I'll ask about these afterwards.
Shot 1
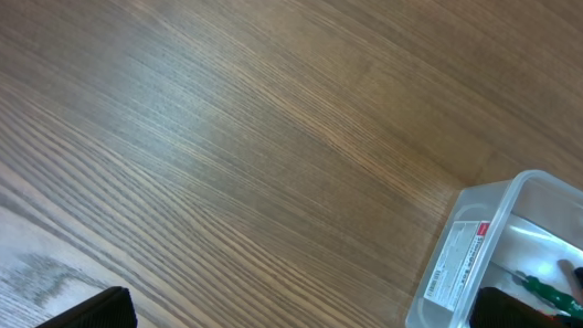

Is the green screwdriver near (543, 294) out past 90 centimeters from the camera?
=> No.
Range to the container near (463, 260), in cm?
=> 29.3 centimeters.
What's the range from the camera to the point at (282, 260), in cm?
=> 34.5 centimeters.
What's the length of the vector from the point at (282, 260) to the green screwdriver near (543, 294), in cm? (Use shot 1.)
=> 28.2 centimeters.
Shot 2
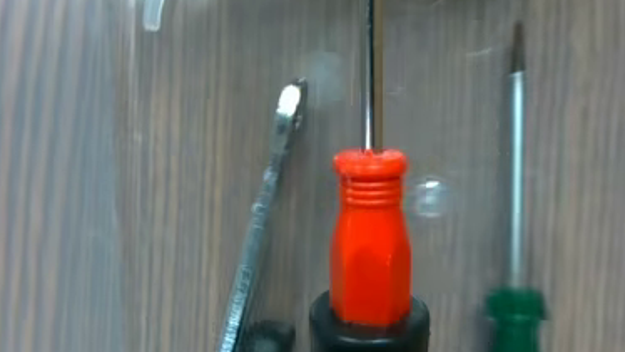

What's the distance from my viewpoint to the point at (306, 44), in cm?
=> 14.6 centimeters.
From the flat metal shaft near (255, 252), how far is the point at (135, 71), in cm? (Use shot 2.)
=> 5.8 centimeters.
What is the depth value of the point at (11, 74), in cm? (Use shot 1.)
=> 34.0 centimeters.
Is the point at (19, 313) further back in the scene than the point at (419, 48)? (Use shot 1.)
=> No.
